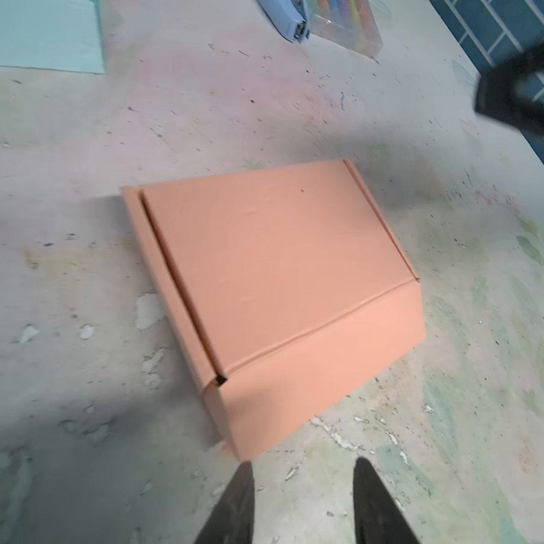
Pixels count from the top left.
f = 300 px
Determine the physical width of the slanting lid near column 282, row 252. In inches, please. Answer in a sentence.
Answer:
To grasp the slanting lid near column 282, row 252, the gripper must open about 3.8 in.
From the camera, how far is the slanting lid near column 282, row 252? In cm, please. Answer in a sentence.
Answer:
The range from the camera to the slanting lid near column 282, row 252 is 17.2 cm.
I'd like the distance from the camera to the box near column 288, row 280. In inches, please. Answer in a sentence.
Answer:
Measured from the camera, the box near column 288, row 280 is 6.5 in away.
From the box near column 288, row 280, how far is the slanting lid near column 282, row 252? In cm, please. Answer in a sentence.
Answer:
As the crow flies, the box near column 288, row 280 to the slanting lid near column 282, row 252 is 1.7 cm.
